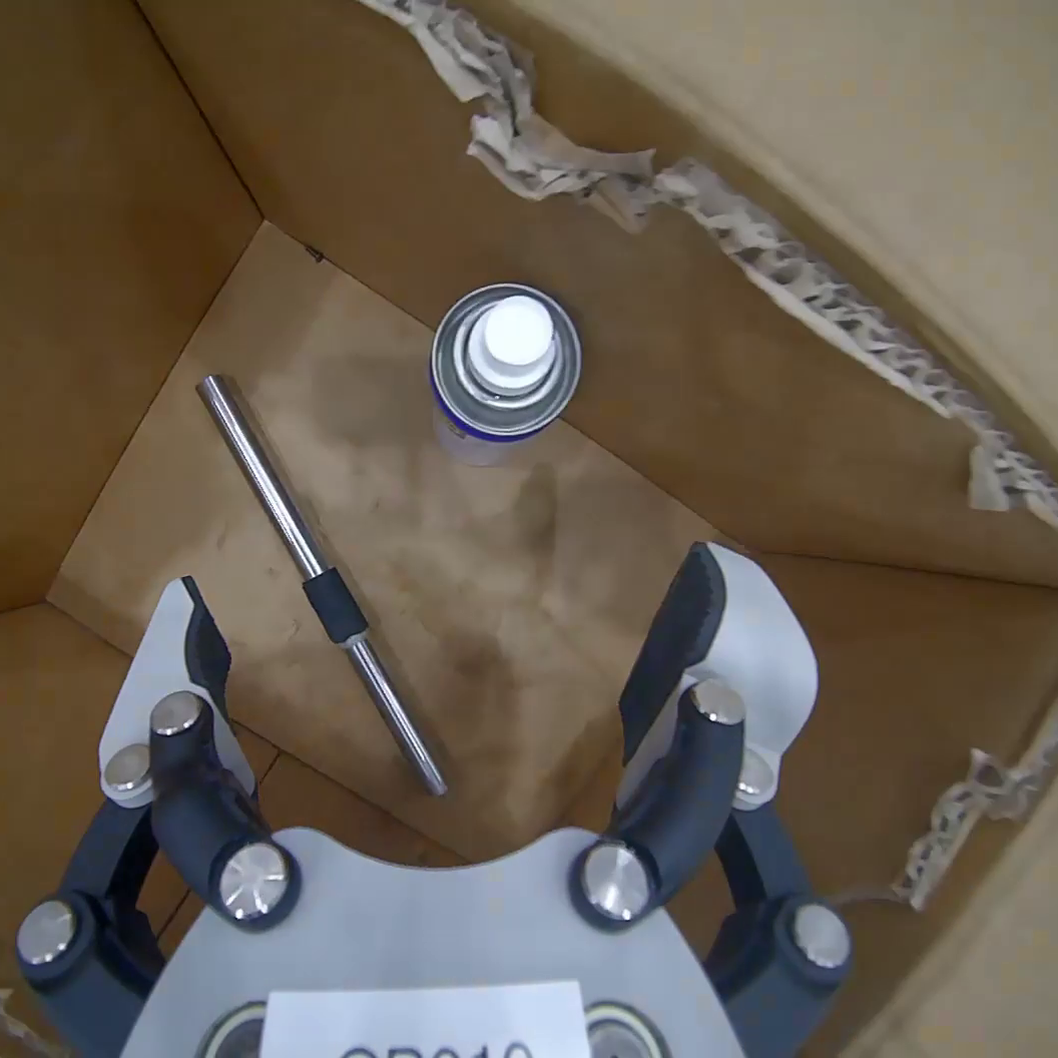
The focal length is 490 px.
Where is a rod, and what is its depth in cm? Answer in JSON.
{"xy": [321, 581], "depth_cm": 22.2}
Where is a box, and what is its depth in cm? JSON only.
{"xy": [32, 331], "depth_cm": 15.5}
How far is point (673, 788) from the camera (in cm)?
6.7
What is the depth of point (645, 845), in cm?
6.2
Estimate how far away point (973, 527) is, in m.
0.113
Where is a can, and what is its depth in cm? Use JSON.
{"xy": [507, 373], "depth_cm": 12.6}
